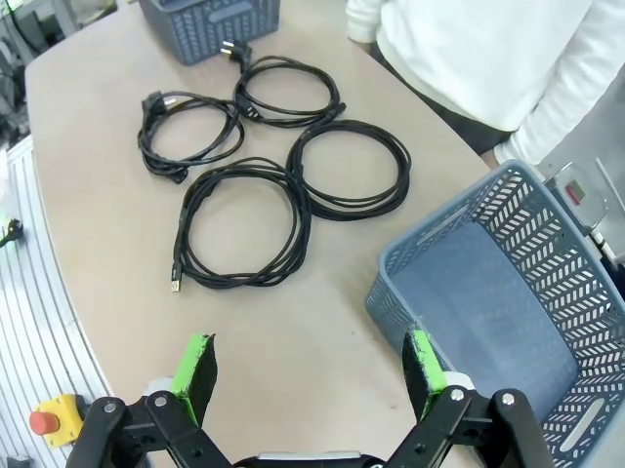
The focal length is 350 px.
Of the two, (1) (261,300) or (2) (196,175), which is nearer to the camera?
(1) (261,300)

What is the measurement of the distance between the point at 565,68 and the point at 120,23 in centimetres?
86.7

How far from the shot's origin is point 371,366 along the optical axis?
0.373 meters

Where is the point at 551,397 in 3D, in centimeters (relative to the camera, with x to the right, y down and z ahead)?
(31.1, 20.2, 35.2)

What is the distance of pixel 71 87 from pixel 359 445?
2.498 ft

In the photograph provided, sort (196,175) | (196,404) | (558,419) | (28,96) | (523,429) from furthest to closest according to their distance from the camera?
1. (28,96)
2. (196,175)
3. (558,419)
4. (196,404)
5. (523,429)

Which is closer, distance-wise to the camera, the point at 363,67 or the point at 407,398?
the point at 407,398

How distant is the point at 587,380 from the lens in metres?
0.330

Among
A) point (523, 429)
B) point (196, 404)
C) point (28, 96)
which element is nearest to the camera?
point (523, 429)

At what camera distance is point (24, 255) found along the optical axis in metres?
0.543

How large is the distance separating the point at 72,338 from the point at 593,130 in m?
2.744

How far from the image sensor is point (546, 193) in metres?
0.324

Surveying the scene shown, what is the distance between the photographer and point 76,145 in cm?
47.1

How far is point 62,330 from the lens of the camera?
0.498 metres

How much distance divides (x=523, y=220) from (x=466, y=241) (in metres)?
0.085

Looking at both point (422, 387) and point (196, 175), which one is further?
point (196, 175)

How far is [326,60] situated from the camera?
559mm

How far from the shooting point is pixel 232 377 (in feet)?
1.183

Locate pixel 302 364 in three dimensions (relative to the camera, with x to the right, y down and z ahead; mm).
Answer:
(-11, 133, 371)

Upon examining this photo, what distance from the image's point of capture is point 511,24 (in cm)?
35.1

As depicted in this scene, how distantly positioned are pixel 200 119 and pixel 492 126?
18.30 inches

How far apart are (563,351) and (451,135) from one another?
1.198ft

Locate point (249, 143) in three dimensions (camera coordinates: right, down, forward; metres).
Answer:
(-0.088, -0.139, 0.481)
